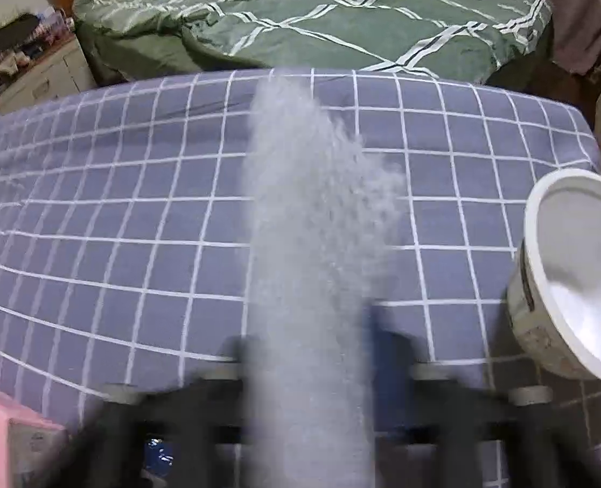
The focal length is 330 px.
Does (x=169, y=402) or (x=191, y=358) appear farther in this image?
(x=191, y=358)

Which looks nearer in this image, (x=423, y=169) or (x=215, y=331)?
(x=215, y=331)

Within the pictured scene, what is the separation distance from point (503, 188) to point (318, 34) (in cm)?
62.8

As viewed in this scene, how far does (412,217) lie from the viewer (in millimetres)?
155

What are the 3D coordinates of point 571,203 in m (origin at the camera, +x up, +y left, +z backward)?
(0.016, -0.118, -0.109)

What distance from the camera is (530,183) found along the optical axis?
0.506ft

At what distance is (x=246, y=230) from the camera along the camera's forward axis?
0.161m

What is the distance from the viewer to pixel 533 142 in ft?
0.530

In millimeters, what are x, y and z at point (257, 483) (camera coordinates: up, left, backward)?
(-92, 18, -102)

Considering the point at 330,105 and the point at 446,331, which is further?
the point at 330,105

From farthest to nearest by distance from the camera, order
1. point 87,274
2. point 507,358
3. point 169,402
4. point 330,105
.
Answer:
point 330,105, point 87,274, point 507,358, point 169,402

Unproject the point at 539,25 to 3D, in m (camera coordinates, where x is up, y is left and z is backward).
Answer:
(0.854, -0.924, -0.824)

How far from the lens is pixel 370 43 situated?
573 millimetres

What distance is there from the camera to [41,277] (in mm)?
156

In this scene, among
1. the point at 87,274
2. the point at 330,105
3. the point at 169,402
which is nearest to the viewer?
the point at 169,402

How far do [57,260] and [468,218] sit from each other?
235 millimetres

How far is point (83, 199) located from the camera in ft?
0.601

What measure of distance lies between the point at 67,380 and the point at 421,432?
6.25 inches

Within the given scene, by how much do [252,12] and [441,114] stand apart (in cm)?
82.6

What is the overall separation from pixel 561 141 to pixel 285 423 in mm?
223

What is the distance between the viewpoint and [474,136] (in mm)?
167

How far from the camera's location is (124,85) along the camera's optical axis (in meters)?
0.208

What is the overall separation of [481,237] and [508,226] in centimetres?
1.9
